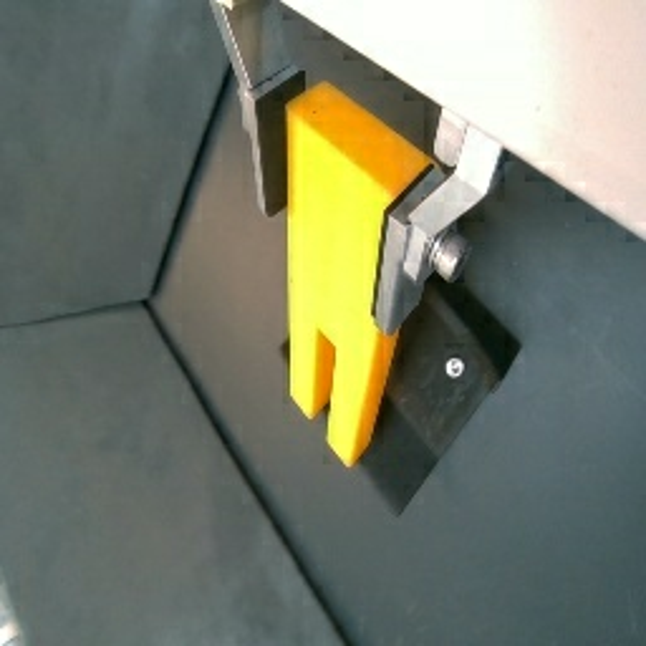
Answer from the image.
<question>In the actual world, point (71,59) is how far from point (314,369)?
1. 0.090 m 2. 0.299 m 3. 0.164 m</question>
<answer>2.</answer>
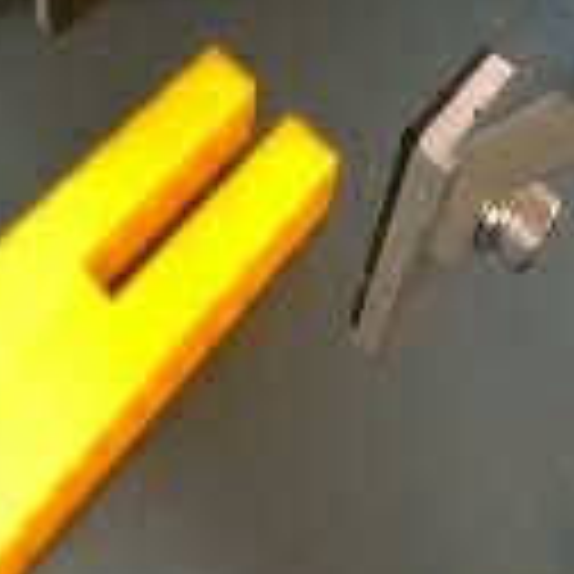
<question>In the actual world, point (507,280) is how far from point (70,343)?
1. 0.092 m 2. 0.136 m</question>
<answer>2.</answer>
